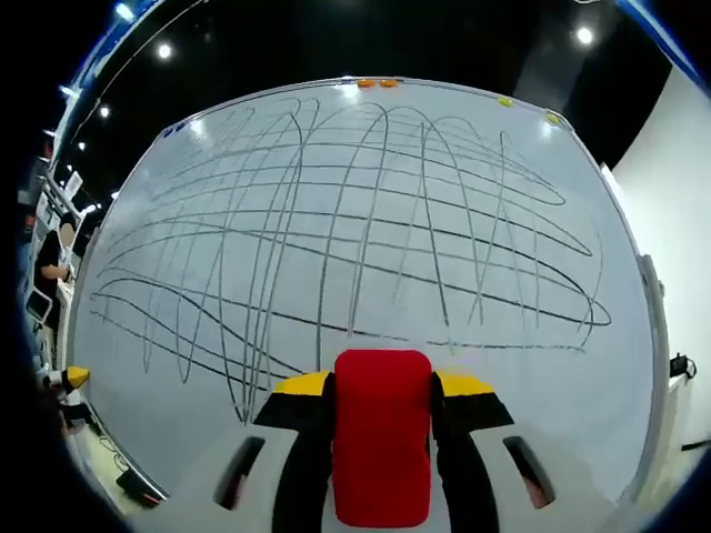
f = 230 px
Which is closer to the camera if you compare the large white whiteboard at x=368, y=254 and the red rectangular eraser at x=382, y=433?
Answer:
The red rectangular eraser.
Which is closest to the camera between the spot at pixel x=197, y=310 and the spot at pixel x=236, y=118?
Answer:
The spot at pixel x=197, y=310.
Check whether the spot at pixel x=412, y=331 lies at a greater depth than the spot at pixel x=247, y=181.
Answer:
No.
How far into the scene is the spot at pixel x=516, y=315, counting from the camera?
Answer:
Approximately 0.14 m.
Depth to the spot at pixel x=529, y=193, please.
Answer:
Approximately 0.20 m.
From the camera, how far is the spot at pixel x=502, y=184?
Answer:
Approximately 0.20 m.
